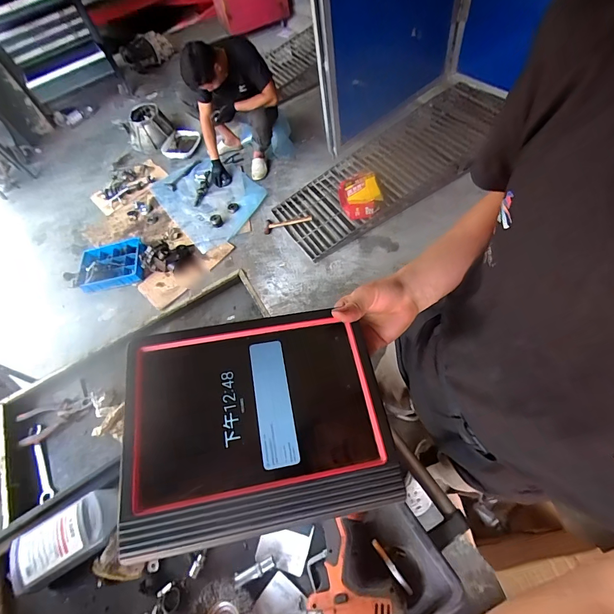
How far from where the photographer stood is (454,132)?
1.509 m

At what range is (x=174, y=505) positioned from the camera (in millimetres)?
307

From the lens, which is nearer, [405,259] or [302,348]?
[302,348]

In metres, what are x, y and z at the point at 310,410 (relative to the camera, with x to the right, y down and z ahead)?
(0.006, 0.185, 0.622)

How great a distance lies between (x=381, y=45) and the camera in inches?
45.35

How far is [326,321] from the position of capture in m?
0.410

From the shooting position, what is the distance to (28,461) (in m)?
0.749

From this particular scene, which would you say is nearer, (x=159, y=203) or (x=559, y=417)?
(x=559, y=417)

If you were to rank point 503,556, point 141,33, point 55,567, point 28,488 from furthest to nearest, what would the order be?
point 141,33 > point 503,556 > point 28,488 > point 55,567

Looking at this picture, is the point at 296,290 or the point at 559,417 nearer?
the point at 559,417

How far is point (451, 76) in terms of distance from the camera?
1.420 meters

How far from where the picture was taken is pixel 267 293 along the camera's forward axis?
5.266 feet

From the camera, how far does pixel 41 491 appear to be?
71.8 centimetres

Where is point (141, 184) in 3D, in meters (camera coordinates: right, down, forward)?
(-0.811, -0.600, 1.704)

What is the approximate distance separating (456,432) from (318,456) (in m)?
0.249

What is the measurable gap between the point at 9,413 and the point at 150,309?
0.851m

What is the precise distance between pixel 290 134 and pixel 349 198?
38.1 cm

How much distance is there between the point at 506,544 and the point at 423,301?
889mm

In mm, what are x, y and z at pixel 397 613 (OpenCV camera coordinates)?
(102, 346, 392)

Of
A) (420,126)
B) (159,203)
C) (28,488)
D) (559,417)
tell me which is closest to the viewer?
(559,417)

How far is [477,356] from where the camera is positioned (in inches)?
13.85

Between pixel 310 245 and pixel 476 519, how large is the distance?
122.5 cm

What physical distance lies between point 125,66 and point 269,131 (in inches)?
24.14
